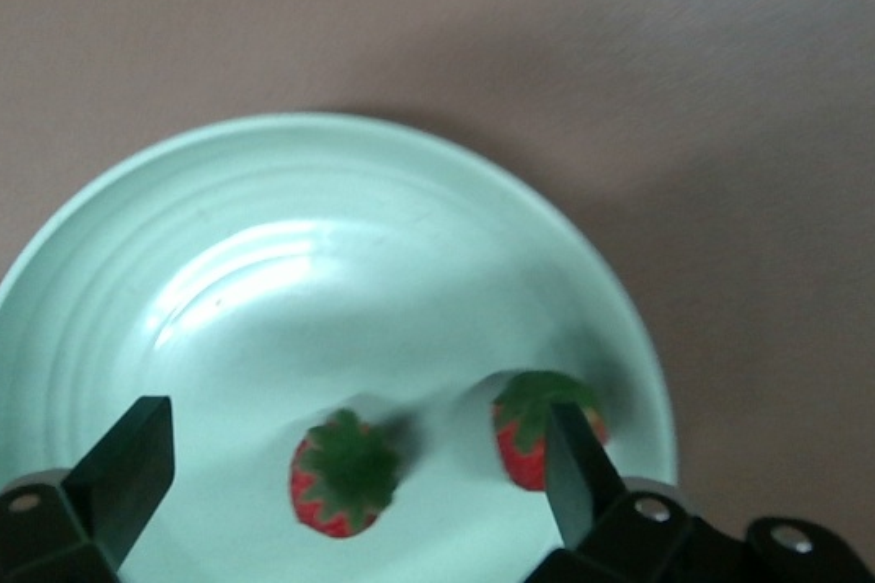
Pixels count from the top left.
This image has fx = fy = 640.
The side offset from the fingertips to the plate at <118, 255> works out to 3 inches left.
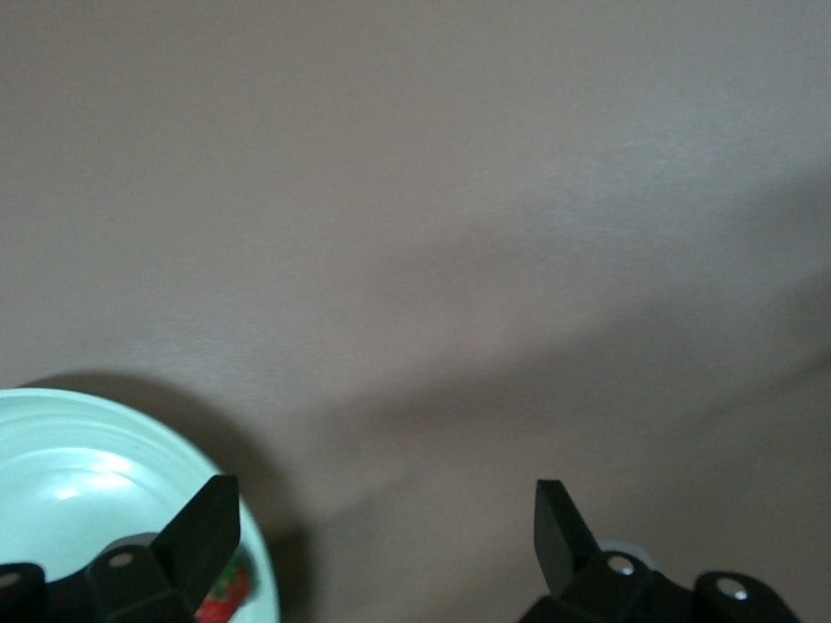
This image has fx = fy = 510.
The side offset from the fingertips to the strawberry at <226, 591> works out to 3 inches left.
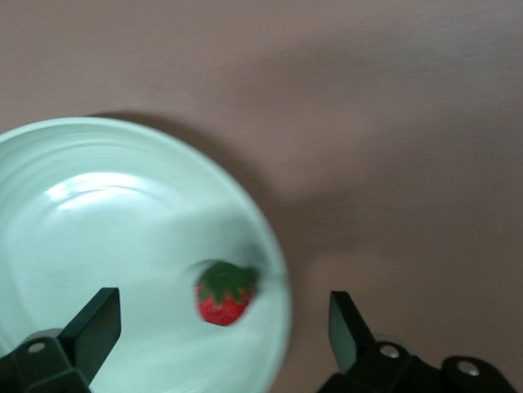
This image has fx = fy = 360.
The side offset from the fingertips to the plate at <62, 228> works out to 4 inches left.
